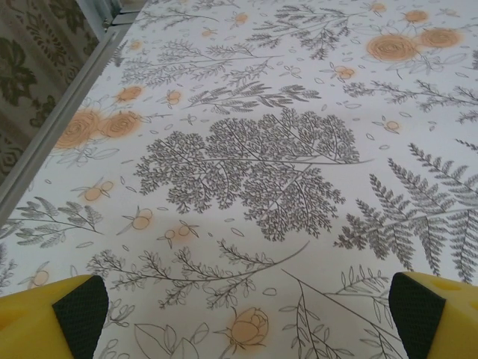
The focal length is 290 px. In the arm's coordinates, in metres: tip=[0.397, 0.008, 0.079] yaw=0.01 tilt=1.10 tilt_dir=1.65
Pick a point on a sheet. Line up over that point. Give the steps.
Sheet: at (264, 157)
Where the gripper would land: (262, 324)
Offset right in the picture ≈ 0.007 m
Offset up in the picture ≈ 0.106 m
Picture right, in the arm's axes = (cos(yaw), sin(yaw)) = (cos(0.01), sin(0.01)) = (1.000, 0.010)
Picture up, in the arm's axes = (-sin(yaw), cos(yaw)) = (-0.010, 1.000)
Move = offset right × picture right + offset up × picture up = 0.007 × (1.000, 0.010) + 0.106 × (-0.010, 1.000) = (0.006, 0.106) m
New position = tip + move = (0.397, 0.008) + (0.006, 0.106) = (0.403, 0.114) m
Length of the move = √(0.006² + 0.106²) = 0.106 m
Lined up before moving (within 0.02 m)? 0.106 ≥ 0.02, so no
